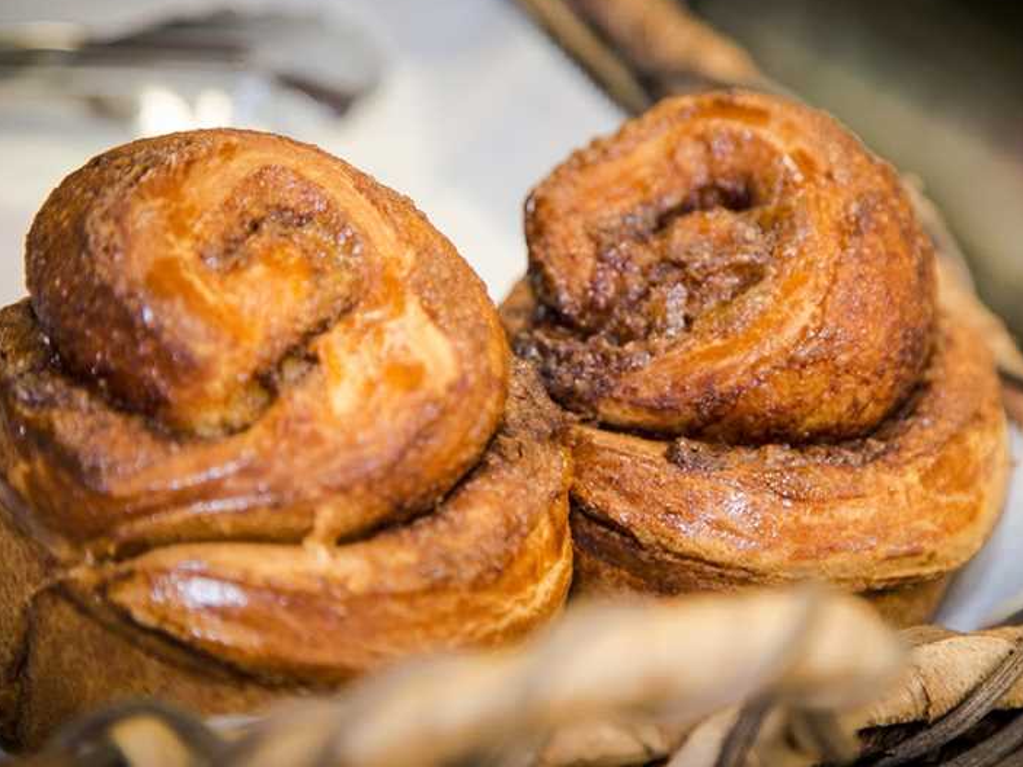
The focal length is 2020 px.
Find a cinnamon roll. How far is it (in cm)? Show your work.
Position in the image: (755, 360)
Opposite edges: (611, 137), (926, 613)
Size in pixels = sqrt((926 - 611)**2 + (613 - 137)**2) = 571 px
True size ~ 8.8 cm
Depth = focal length * true size / size in pixels = 2020 * 8.8 / 571 = 31.1 cm
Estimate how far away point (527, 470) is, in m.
0.289
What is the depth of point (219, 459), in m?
0.264
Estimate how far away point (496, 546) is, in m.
0.278
